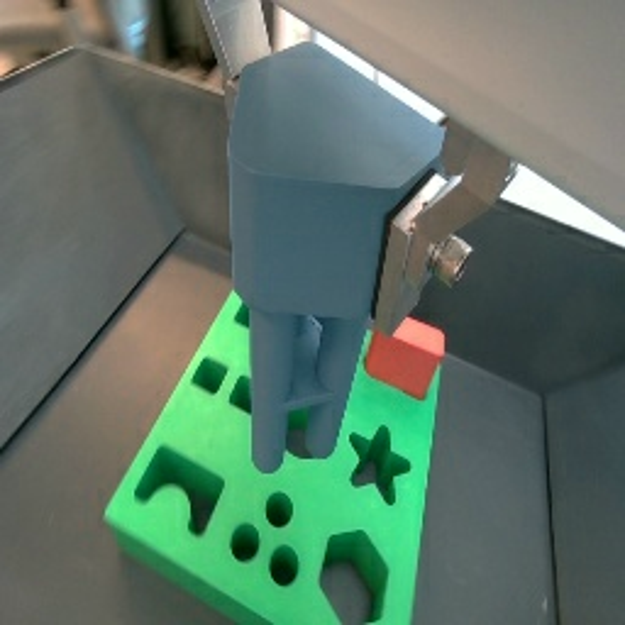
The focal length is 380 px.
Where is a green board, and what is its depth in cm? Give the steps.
Pixel: (223, 511)
Edge pixels: (153, 425), (418, 532)
Span in the image = sqrt((418 - 153)^2 + (532 - 425)^2) = 286 px
Real span ≈ 22.9 cm
Depth = focal length * real span / span in the image = 380 * 22.9 / 286 = 30.4 cm
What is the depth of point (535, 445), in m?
0.42
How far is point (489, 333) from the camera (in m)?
0.45
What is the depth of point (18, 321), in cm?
37.2
